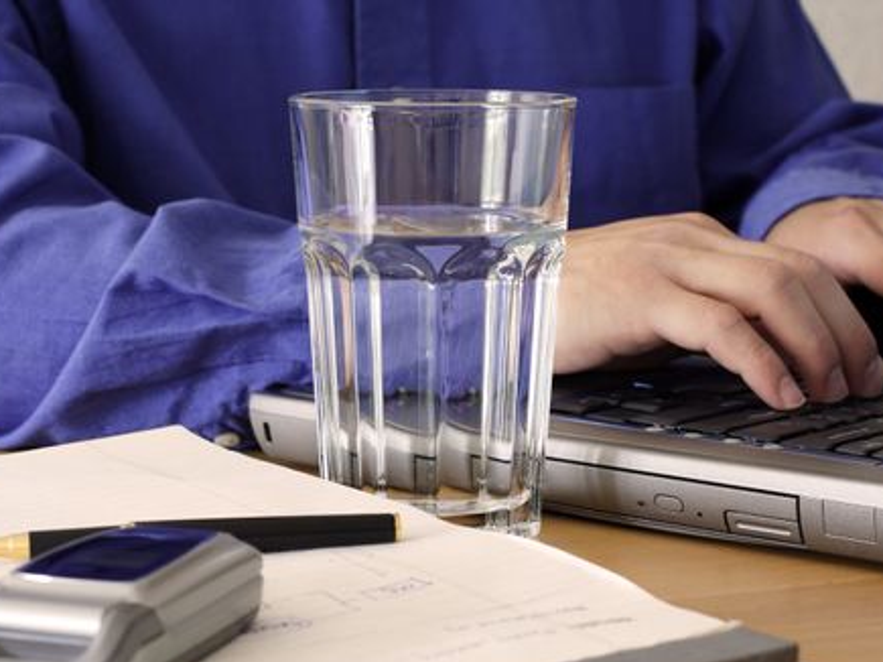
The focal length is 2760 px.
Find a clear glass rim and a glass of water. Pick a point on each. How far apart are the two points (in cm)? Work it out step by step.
Clear glass rim: at (433, 98), depth ≈ 87.2 cm
Glass of water: at (433, 289), depth ≈ 86.1 cm
Gap across the image ≈ 6.1 cm
Depth gap = 87.2 − 86.1 = 1.1 cm
Straight-line distance = √(gap across the image² + depth gap²) = √(6.1² + 1.1²) = 6.2 cm
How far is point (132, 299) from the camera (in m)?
1.007
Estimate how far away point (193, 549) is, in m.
0.696
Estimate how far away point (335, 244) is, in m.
0.861
